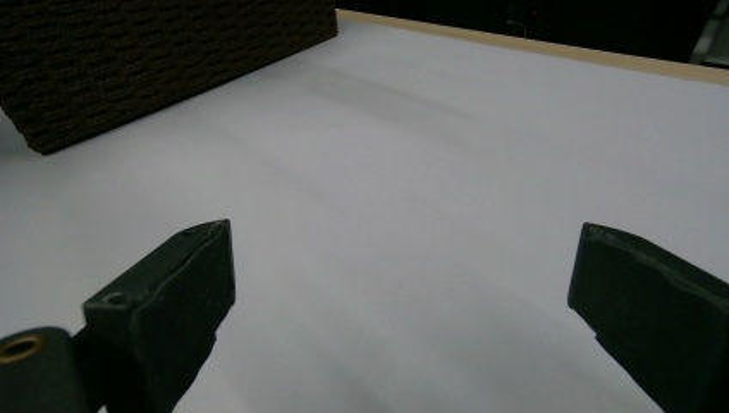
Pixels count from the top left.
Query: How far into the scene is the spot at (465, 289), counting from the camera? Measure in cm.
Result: About 19.5 centimeters.
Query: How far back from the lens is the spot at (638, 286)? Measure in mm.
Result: About 73 millimeters.
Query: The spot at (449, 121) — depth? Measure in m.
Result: About 0.323 meters.
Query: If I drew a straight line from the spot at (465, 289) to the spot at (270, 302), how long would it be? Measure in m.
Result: About 0.104 meters.
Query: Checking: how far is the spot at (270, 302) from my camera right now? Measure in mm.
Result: About 203 millimeters.
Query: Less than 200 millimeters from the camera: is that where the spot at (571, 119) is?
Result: Nope.
